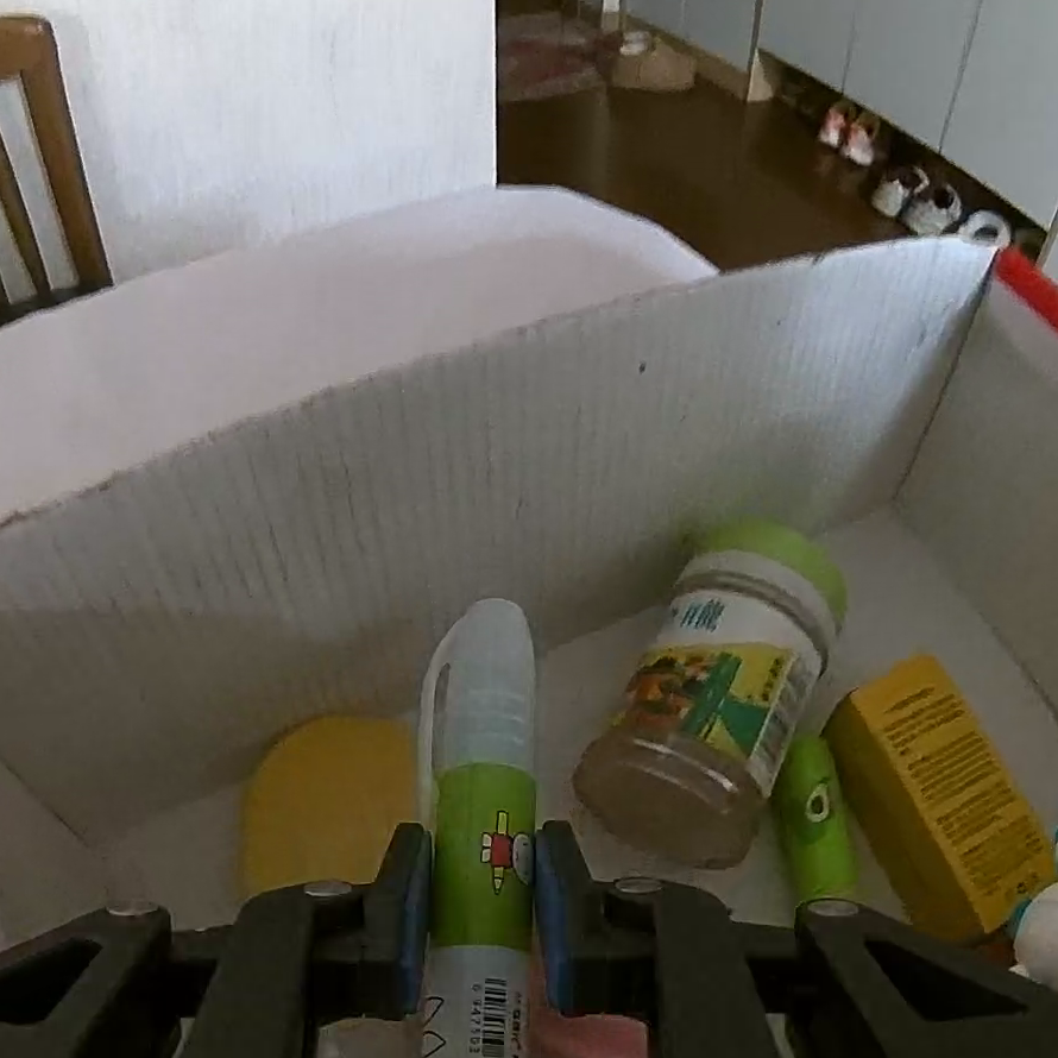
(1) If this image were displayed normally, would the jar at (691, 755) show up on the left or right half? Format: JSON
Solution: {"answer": "right"}
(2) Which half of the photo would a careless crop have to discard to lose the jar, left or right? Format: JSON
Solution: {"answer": "right"}
